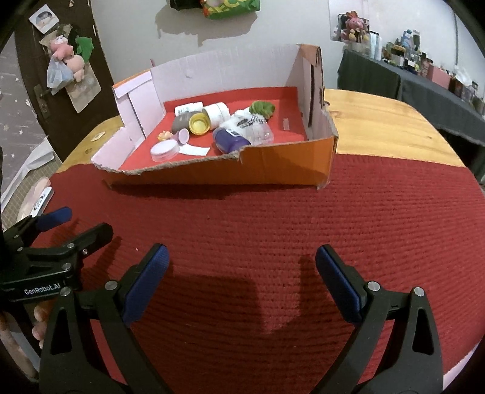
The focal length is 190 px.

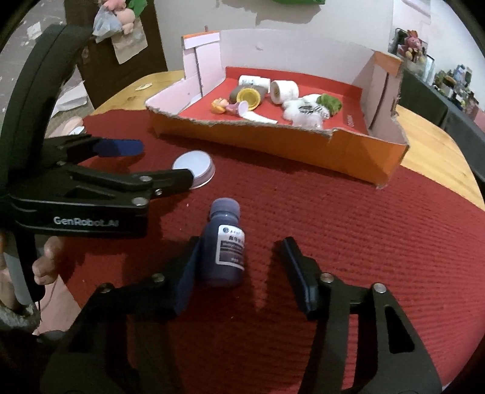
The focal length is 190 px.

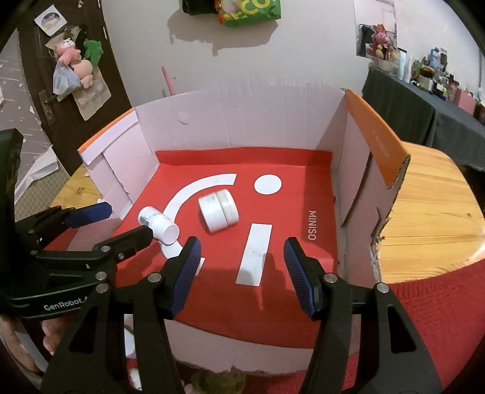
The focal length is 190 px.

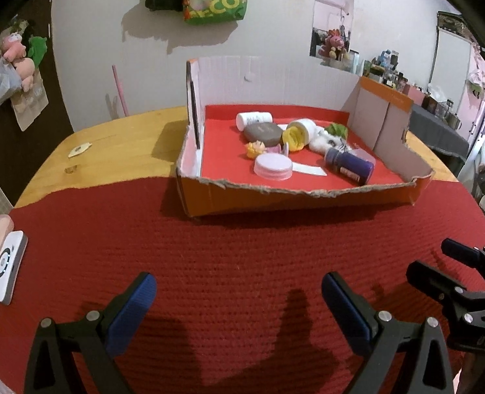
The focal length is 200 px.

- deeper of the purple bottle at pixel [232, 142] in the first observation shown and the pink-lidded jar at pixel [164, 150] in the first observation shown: the pink-lidded jar
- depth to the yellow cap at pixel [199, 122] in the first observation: 0.253 m
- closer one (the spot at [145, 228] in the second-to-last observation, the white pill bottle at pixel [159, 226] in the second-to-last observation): the spot at [145, 228] in the second-to-last observation
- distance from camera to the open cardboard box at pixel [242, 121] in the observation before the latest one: 0.211 m
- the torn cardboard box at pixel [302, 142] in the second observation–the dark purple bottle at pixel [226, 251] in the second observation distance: 0.098 m
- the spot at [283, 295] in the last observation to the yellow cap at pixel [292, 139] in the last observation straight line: 0.191 m
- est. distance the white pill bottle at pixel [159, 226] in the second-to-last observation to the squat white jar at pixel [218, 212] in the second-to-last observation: 0.061 m
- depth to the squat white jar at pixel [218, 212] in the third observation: 0.172 m
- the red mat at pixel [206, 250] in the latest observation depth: 0.144 m
